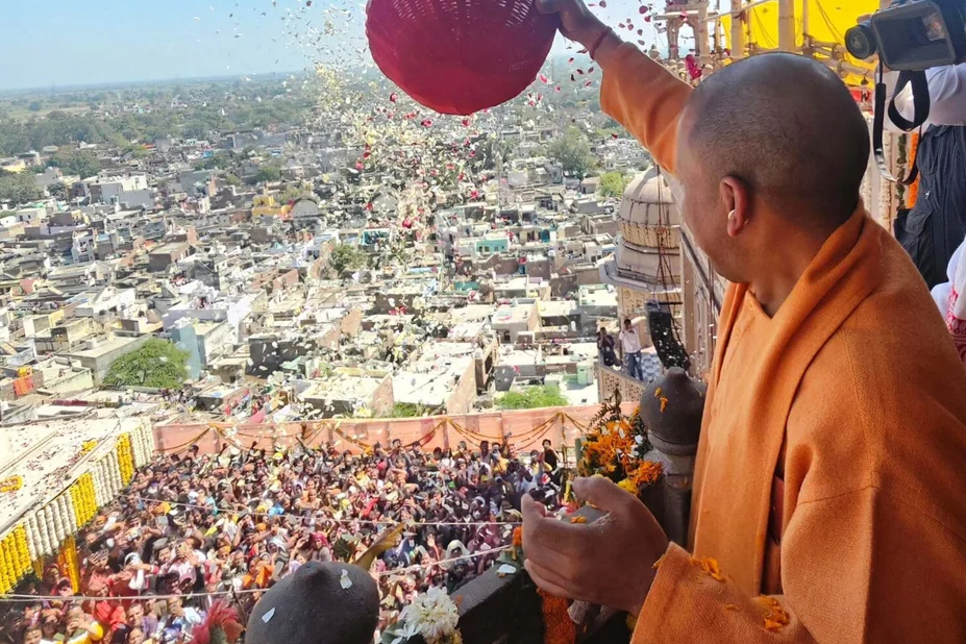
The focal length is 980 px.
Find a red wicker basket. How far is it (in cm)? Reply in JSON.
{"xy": [461, 26], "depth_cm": 166.8}
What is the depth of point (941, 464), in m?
0.953
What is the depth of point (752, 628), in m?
0.986
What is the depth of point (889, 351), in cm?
99.8
